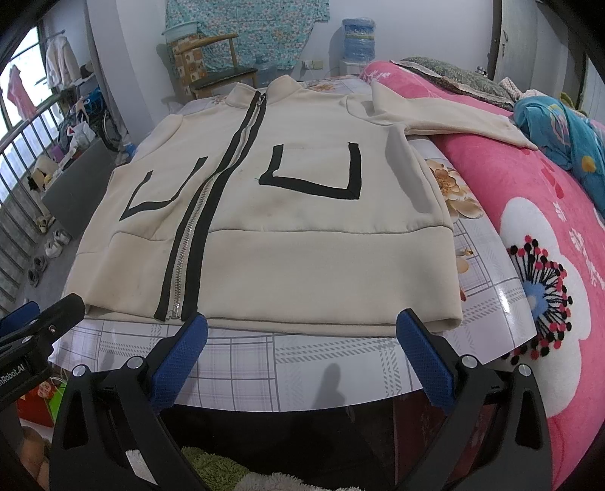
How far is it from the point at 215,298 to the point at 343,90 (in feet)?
1.880

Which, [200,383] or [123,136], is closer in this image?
[200,383]

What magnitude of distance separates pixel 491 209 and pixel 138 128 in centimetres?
205.1

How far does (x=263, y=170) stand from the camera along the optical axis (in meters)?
0.274

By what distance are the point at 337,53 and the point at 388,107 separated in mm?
1745

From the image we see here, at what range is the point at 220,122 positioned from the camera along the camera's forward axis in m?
0.404

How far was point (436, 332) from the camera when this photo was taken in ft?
0.500

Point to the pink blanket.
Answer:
(529, 196)

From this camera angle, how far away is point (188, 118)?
48.4 cm

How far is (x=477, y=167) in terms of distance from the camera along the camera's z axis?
0.247 m

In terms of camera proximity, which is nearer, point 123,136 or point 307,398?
point 307,398

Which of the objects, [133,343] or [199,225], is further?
[199,225]

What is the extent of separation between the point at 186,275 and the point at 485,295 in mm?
275

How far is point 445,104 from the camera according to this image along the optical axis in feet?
1.103

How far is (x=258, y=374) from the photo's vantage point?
0.507 ft

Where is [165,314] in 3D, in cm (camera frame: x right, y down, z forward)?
(-12.2, 5.9, 18.2)

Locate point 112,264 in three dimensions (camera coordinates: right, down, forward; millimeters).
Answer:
(-222, 18, 210)

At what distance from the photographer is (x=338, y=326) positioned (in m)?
0.170
